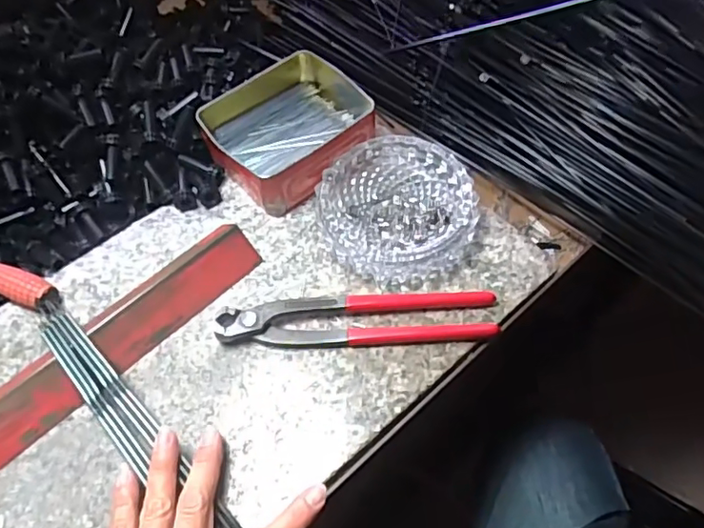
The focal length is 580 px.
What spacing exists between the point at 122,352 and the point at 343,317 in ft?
0.510

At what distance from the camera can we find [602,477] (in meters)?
0.542

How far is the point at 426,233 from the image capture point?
17.50 inches

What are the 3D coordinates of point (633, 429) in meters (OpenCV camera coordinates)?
(0.556, 0.327, 1.117)

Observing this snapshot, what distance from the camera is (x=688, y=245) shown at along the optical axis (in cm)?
41.8

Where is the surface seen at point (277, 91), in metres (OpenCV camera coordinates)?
(-0.066, -0.155, 0.526)

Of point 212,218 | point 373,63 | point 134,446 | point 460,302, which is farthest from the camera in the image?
point 373,63

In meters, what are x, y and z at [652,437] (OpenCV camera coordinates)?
(0.592, 0.343, 1.110)

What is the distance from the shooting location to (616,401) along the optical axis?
44.08 inches

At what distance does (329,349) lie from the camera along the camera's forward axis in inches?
16.31

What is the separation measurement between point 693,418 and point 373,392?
966 mm

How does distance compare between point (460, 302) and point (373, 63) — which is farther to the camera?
point (373, 63)

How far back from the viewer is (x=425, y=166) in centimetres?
47.8

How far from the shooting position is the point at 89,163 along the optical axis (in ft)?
1.645

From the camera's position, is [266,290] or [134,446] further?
[266,290]

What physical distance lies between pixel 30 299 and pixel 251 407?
0.182 m

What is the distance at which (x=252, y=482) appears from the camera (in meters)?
0.371

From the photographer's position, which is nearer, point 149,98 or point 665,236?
point 665,236

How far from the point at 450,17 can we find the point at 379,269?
26.4 cm

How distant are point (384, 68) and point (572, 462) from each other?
16.16 inches

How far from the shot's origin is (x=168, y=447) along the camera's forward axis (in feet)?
1.180

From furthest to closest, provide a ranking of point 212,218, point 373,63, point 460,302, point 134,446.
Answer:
point 373,63, point 212,218, point 460,302, point 134,446

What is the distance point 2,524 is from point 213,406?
14.0 cm
